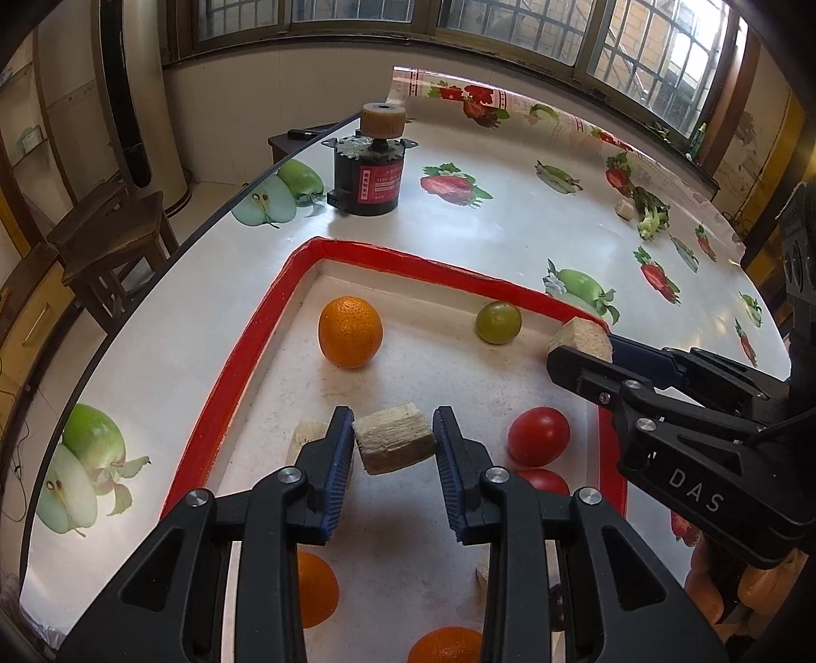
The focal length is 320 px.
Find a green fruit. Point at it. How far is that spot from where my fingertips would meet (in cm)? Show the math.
Where the fingertips would meet: at (391, 416), depth ≈ 13.1 cm
Green fruit: at (500, 319), depth ≈ 17.3 cm
Forward = object depth − fingertip depth = 17.3 − 13.1 = 4.2 cm
Right of the fingertips ≈ 6.2 cm
Down from the fingertips ≈ -4.4 cm
Total distance = √(forward² + right² + down²) = √(4.2² + 6.2² + (-4.4)²) = 8.7 cm
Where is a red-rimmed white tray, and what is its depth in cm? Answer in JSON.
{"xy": [406, 579], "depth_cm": 11.1}
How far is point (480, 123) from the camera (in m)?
0.400
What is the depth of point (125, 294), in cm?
88.1
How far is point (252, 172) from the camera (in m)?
1.458
